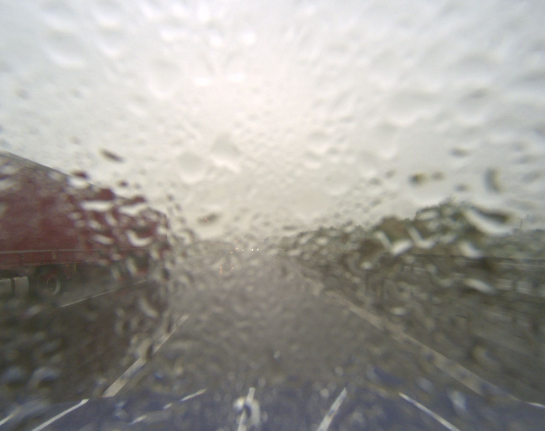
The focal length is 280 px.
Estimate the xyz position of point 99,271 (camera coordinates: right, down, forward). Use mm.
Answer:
(-6634, 2145, 9989)

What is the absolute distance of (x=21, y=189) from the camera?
6889 mm

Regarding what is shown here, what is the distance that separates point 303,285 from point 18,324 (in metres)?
8.81

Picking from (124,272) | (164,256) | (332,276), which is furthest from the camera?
(164,256)

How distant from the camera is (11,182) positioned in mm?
6610

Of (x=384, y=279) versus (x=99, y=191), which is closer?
(x=384, y=279)

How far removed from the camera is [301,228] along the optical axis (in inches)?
126

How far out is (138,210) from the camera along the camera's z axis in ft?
47.1

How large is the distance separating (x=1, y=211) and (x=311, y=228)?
24.6 ft

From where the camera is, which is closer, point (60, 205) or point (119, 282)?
point (60, 205)

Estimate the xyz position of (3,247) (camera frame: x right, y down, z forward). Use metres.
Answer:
(-6.41, 0.75, 6.12)

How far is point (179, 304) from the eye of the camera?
24.7 ft

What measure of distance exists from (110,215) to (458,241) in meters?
57.5

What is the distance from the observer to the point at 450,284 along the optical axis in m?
11.1

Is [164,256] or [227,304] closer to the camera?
[227,304]

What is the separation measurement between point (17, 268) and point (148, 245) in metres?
8.92

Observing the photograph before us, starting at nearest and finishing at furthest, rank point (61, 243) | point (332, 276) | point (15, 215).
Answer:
point (15, 215), point (61, 243), point (332, 276)

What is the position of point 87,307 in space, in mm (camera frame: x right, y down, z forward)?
(-5348, 2644, 7384)

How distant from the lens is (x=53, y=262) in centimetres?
776

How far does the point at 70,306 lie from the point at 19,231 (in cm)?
237

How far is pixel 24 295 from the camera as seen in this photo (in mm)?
6554

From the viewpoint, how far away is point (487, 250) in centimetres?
4708

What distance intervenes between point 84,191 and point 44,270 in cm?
335
